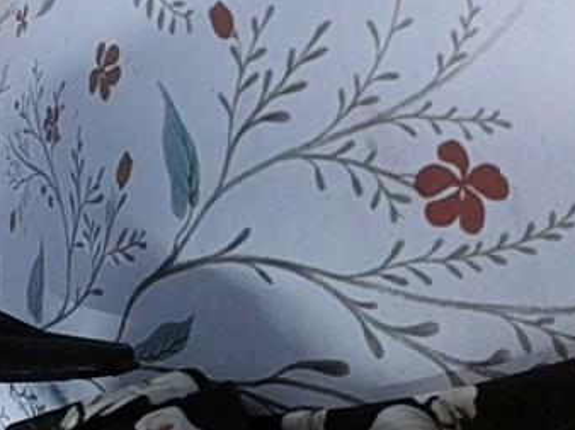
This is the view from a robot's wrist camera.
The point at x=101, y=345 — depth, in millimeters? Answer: about 113mm
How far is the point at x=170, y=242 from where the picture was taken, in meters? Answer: about 0.133m
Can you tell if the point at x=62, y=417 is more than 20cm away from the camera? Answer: no
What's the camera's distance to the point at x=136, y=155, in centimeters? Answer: about 14.1cm
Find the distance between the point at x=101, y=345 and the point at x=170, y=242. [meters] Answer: about 0.031m
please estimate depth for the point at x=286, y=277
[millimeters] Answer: about 109mm
